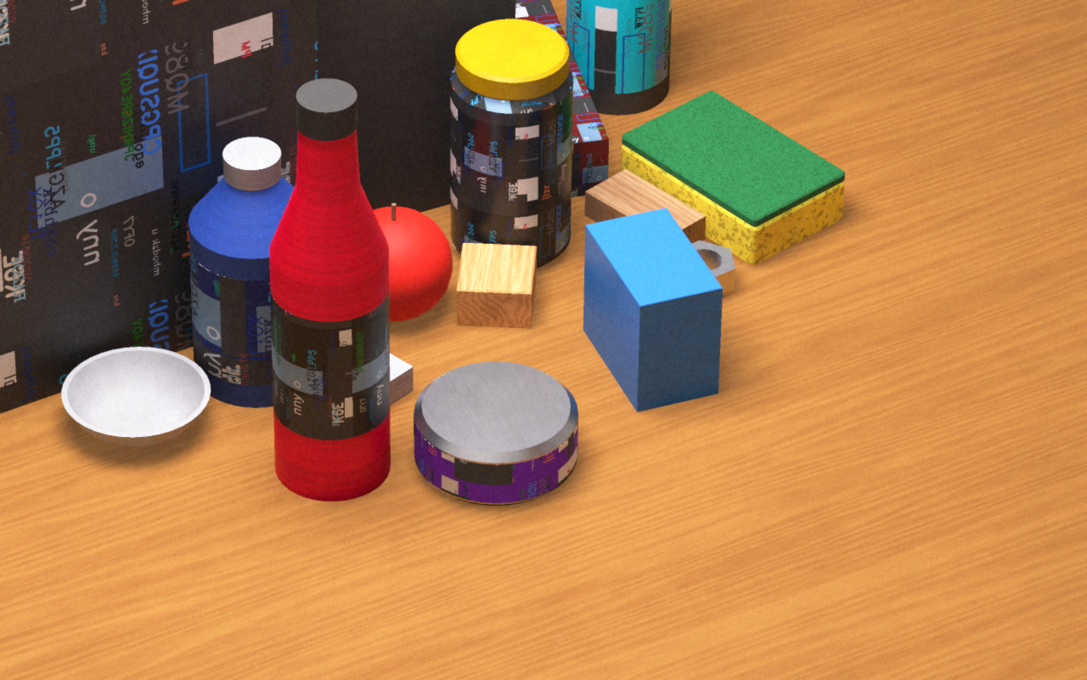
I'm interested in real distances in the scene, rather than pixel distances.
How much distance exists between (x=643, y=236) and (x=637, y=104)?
0.751ft

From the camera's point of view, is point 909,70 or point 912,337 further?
point 909,70

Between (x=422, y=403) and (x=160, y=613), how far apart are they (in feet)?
0.607

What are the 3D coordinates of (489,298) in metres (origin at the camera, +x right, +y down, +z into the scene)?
(-0.029, -0.022, 2.627)

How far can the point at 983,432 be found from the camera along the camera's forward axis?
2.570 metres

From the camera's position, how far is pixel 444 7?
8.697 feet

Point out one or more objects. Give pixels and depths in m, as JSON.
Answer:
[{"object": "bottle", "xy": [237, 272], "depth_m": 2.527}, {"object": "can", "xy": [495, 433], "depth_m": 2.506}]

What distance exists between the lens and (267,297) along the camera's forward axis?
2.537 meters

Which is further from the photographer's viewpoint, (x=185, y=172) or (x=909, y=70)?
(x=909, y=70)

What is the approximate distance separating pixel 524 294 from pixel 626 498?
0.514 ft

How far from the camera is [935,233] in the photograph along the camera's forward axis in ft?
8.904

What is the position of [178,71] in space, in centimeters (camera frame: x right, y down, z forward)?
(-18.7, -13.8, 251.4)

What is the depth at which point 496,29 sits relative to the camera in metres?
2.638

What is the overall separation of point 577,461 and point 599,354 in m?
0.093

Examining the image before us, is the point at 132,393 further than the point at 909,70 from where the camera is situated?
No

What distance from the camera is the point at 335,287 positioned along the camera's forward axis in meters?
2.435

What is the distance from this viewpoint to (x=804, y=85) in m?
2.831

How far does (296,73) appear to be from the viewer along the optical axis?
8.392 ft
